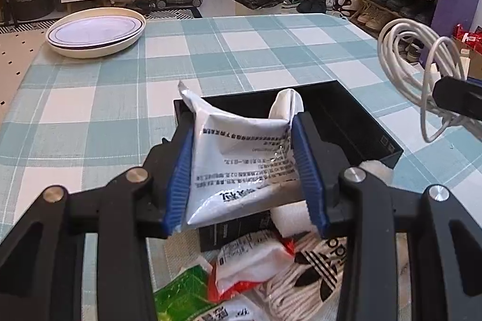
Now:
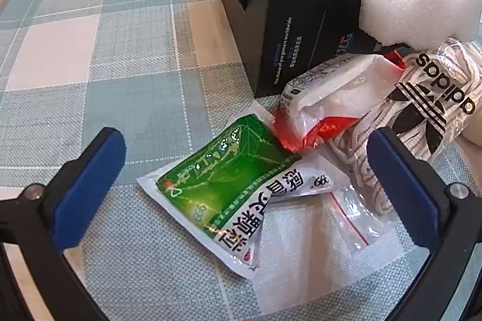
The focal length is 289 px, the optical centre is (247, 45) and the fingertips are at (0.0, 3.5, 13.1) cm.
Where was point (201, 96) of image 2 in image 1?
[162, 251]
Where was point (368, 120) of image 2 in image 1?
[279, 276]
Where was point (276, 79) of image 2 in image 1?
[215, 243]
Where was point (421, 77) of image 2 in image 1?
[322, 247]
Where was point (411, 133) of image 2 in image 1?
[310, 287]
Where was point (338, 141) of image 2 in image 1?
[258, 287]
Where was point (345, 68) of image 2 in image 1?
[253, 252]
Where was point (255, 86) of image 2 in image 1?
[200, 245]
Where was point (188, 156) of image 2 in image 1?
[153, 291]
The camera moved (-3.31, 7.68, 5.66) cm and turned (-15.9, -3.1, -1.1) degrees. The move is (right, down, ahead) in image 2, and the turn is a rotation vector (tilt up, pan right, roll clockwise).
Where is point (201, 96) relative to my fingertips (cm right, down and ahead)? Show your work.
Match in image 1: (162, 251)
Lens distortion: too large to triangulate
Estimated depth ~ 17.0 cm
Right of the camera = (x - centre x) * depth / focal length = (201 - 247) * 17.0 / 289 = -2.7 cm
Down from the camera = (y - centre y) * depth / focal length = (96 - 45) * 17.0 / 289 = 3.0 cm
From the fingertips = (right, down, depth) - fingertips = (-2.7, 3.0, 17.0) - (0.0, 3.5, 13.1) = (-2.7, -0.5, 3.9) cm
Between the fingers? no
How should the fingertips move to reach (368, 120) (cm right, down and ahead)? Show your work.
Match in image 1: (279, 276)
Lens distortion: significant, but it mostly cancels in the depth
Without the rotation = (279, 276) rotated by (15.9, 3.1, 1.1) degrees = (286, 168)
Shift in x = 286 - 368 = -82 px
Pixels from centre = 286 - 247 = 39 px
Depth = (focal length * move right - pixels from centre * move ahead) / shift = (289 * (-3.31) - 39 * 5.66) / (-82) = (-956.59 - 220.74) / (-82) = -1177.33 / (-82) = 14.4 cm
Right of the camera ~ 6.6 cm
Down from the camera ~ 4.1 cm
From the fingertips = (right, down, depth) - fingertips = (6.6, 4.1, 14.4) - (0.0, 3.5, 13.1) = (6.6, 0.6, 1.3) cm
Between the fingers? no
